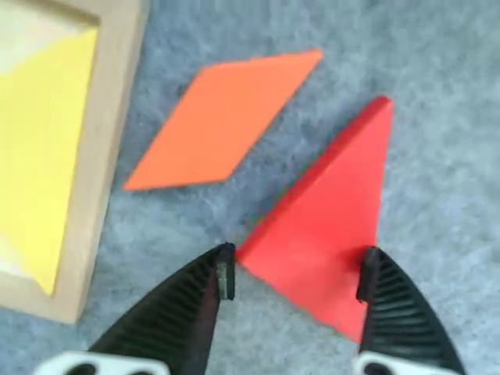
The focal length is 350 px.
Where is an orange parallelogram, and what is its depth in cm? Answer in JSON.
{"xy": [223, 120], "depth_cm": 10.5}
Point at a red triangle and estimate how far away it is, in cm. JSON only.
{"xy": [332, 226], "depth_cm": 11.7}
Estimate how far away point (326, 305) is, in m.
0.129
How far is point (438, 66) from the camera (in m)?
0.107
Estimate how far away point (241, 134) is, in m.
0.107
